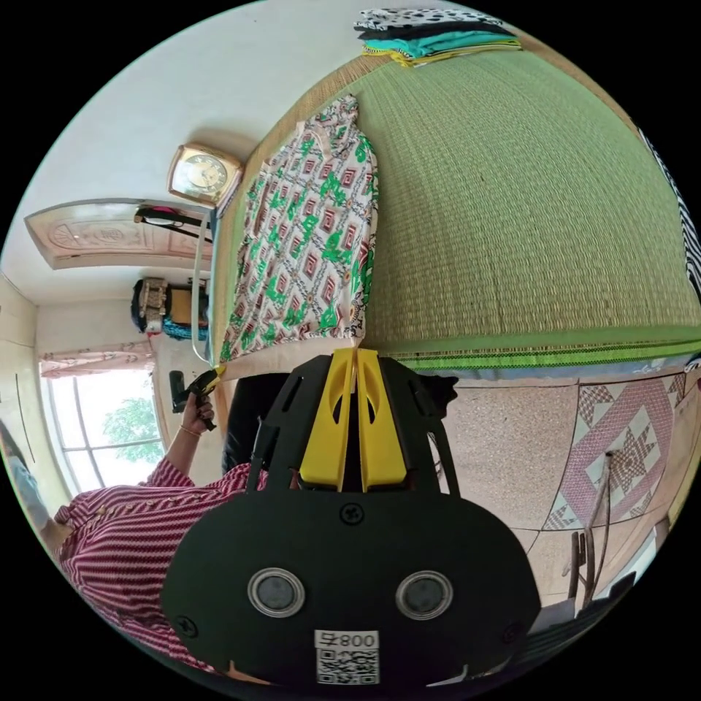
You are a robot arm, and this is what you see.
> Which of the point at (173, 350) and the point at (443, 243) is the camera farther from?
point at (173, 350)
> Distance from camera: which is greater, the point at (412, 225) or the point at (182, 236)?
point at (182, 236)
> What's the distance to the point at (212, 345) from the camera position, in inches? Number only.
30.5
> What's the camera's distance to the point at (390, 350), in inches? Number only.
8.4
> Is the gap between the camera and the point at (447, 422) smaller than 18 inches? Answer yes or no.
No.
